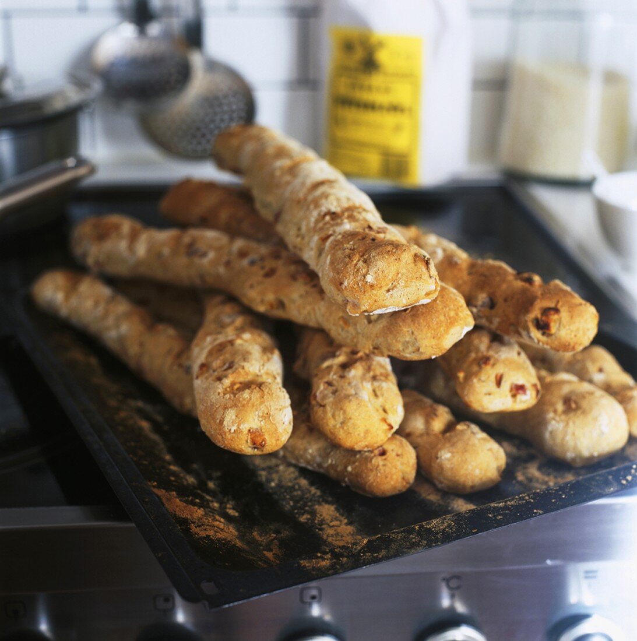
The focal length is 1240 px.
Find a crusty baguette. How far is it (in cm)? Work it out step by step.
Pixel: (264, 285)
Edges: (75, 231), (456, 340)
Size in pixels = √((456 − 75)² + (340 − 231)²) = 396 px
Physical size ≈ 24.9 cm
Distance from the camera = focal length × physical size / size in pixels = 1240 × 24.9 / 396 = 78.0 cm
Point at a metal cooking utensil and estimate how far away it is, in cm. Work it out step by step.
Pixel: (200, 109)
Edges: (159, 145), (239, 75)
Size in pixels = √((239 − 159)² + (145 − 75)²) = 106 px
Physical size ≈ 9.5 cm
Distance from the camera = focal length × physical size / size in pixels = 1240 × 9.5 / 106 = 111.1 cm
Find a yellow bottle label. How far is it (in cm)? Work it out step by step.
Pixel: (374, 104)
Edges: (369, 31), (378, 177)
Size in pixels = √((378 − 369)² + (177 − 31)²) = 146 px
Physical size ≈ 12.7 cm
Distance from the camera = focal length × physical size / size in pixels = 1240 × 12.7 / 146 = 107.9 cm
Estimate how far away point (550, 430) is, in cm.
71.2
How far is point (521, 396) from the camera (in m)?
0.698
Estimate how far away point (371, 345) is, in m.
0.702
